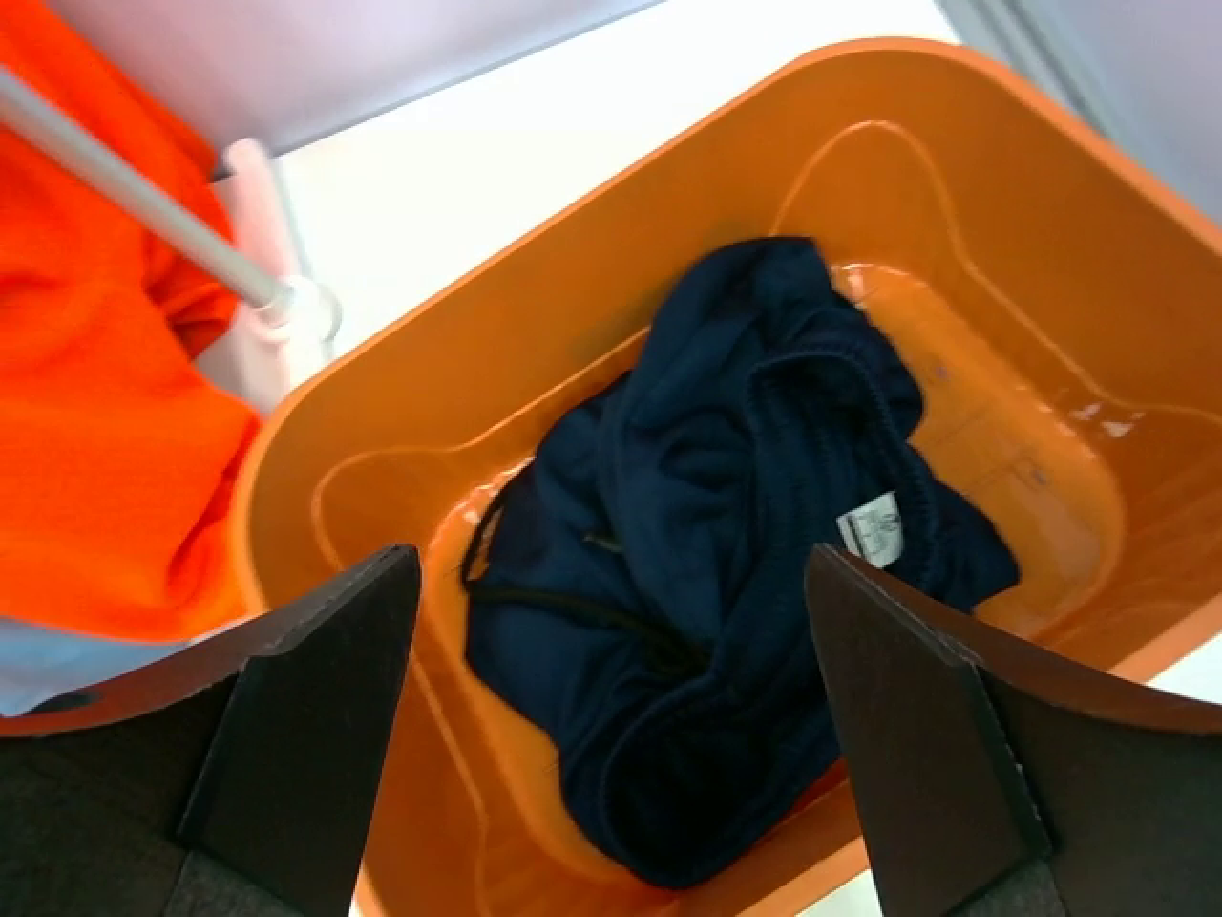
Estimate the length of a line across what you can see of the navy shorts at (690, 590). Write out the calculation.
Actual size ≈ 26.0 cm
Endpoints: (548, 735), (908, 369)
Apparent size = √((908 - 548)² + (735 - 369)²) = 513 px
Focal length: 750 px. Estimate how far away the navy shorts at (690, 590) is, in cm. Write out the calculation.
Depth = focal length × actual size / apparent size = 750 × 26.0 / 513 = 38.0 cm
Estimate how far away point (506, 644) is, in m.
0.386
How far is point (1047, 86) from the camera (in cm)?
50.8
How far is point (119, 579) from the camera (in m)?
0.393
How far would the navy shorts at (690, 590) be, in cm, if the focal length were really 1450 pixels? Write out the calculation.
Depth = focal length × actual size / apparent size = 1450 × 26.0 / 513 = 73.5 cm
